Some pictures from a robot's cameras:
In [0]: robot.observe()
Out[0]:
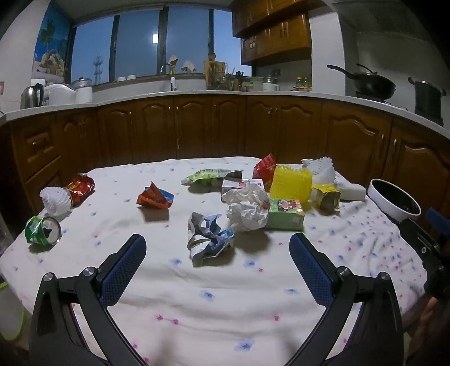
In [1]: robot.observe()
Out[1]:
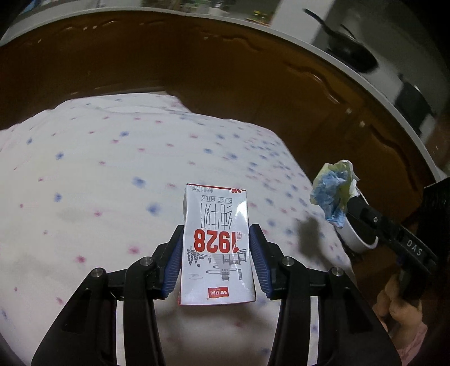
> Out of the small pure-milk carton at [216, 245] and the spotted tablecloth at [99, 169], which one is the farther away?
The spotted tablecloth
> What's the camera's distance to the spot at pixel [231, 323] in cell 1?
About 13.1 cm
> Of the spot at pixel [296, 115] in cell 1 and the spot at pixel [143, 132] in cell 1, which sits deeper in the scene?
The spot at pixel [296, 115] in cell 1
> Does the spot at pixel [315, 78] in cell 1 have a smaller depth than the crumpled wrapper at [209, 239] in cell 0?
No
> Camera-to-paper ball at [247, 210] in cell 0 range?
About 21.6 cm
